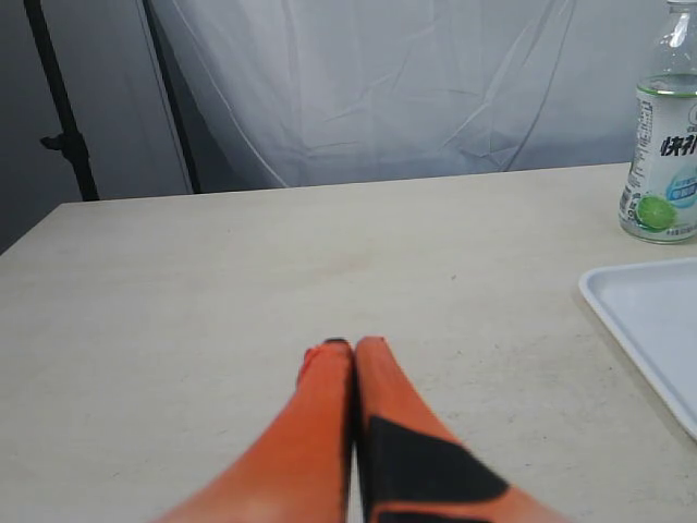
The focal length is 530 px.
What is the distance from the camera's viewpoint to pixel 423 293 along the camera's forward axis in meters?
0.489

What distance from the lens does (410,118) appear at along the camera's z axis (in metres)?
0.769

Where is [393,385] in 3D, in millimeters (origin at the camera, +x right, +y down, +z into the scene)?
(8, 26, 94)

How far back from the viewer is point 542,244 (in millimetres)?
553

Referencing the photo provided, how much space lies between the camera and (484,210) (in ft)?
2.060

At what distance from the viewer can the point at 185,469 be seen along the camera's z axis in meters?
0.341

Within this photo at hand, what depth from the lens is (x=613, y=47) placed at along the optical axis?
0.726 meters

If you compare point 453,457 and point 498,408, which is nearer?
point 453,457

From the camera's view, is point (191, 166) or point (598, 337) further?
point (191, 166)

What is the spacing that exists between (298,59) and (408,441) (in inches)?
28.26

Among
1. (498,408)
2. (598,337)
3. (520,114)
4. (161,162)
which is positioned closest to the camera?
(498,408)

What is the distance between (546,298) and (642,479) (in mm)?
181

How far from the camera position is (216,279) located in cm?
53.6

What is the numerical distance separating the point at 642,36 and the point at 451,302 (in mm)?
503

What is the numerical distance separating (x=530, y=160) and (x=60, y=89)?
676 millimetres

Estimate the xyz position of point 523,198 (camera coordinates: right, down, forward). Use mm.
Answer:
(214, -47, 651)

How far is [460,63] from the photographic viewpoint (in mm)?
734

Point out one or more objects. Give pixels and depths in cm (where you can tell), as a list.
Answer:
- tray (643,316): 43.5 cm
- dark stand (64,109): 75.5 cm
- water bottle (662,143)
